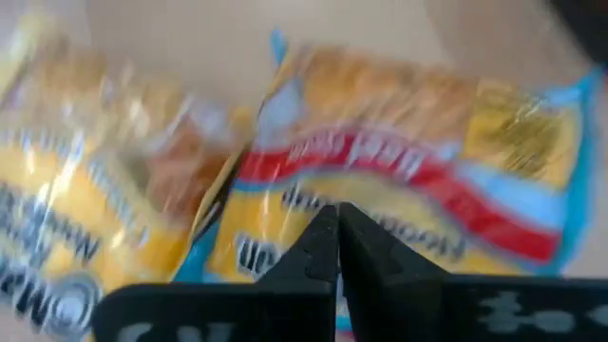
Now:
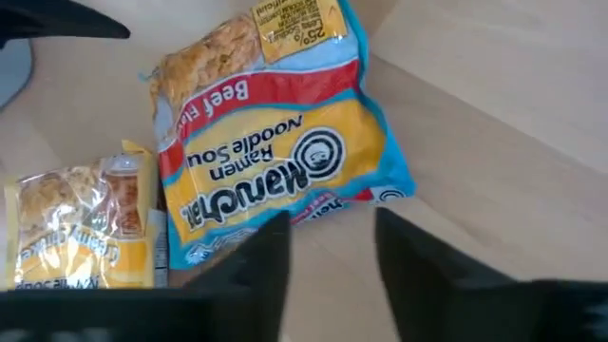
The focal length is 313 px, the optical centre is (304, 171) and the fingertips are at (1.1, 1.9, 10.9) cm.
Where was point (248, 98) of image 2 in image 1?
[412, 177]
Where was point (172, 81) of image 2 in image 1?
[324, 75]
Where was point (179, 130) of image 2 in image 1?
[304, 147]
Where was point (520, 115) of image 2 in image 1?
out of view
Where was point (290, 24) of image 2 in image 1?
[515, 135]
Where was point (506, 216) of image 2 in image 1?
out of view
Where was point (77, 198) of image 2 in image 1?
[129, 119]
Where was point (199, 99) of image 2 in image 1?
[354, 132]
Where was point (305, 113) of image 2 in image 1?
[472, 247]
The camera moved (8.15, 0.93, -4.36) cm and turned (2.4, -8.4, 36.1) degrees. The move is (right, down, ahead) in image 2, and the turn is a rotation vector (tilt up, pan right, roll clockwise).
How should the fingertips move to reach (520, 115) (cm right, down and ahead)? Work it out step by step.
Same point in image 1: out of view, so can't triangulate
Estimated depth ≈ 12.9 cm
Right of the camera = (x − centre x) × depth / focal length = (520 − 304) × 12.9 / 313 = 8.9 cm
Down from the camera = (y − centre y) × depth / focal length = (115 − 171) × 12.9 / 313 = -2.3 cm
From the fingertips = (right, down, depth) − fingertips = (8.9, -2.3, 12.9) − (1.1, 1.9, 10.9) = (7.8, -4.2, 2.0) cm
If I closed now, would that point be between the fingertips? no
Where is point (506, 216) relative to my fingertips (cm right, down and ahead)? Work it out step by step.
Same point in image 1: out of view, so can't triangulate
Estimated depth ≈ 12.5 cm
Right of the camera = (x − centre x) × depth / focal length = (506 − 304) × 12.5 / 313 = 8.1 cm
Down from the camera = (y − centre y) × depth / focal length = (216 − 171) × 12.5 / 313 = 1.8 cm
From the fingertips = (right, down, depth) − fingertips = (8.1, 1.8, 12.5) − (1.1, 1.9, 10.9) = (7.0, -0.1, 1.6) cm
If I closed now, would that point be between the fingertips? no
